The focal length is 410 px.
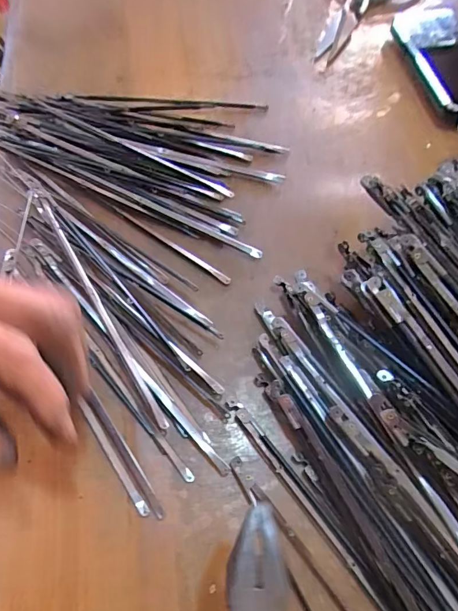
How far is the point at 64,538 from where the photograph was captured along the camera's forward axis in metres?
0.182

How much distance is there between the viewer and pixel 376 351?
23.1 cm

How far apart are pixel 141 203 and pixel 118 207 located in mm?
17

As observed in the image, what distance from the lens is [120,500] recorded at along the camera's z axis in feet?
0.641

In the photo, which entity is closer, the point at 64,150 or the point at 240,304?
the point at 240,304

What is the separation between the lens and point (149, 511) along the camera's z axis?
0.195 metres

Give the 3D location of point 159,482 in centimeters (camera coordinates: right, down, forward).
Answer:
(-3.8, 9.5, 20.3)

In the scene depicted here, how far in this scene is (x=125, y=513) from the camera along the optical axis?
0.631 ft

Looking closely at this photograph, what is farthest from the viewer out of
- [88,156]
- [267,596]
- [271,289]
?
[88,156]

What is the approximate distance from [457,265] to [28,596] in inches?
10.75

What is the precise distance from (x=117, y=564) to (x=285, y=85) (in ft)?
1.278

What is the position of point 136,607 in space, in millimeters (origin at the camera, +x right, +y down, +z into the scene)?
(-44, 144, 171)

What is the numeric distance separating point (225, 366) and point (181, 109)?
0.219 meters

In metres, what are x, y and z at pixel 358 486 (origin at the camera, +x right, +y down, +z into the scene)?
(0.064, 0.094, 0.210)

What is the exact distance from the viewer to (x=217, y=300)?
0.878 feet

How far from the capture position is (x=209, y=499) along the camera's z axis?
0.203 m

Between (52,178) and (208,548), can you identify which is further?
(52,178)

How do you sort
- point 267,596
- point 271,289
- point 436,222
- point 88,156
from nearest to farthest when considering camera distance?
point 267,596 → point 436,222 → point 271,289 → point 88,156

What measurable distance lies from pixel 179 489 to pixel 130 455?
32 mm

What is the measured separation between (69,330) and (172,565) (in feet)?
0.415

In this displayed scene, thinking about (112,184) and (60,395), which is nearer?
(60,395)

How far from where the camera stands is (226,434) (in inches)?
8.71

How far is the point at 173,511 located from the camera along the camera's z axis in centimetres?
19.7
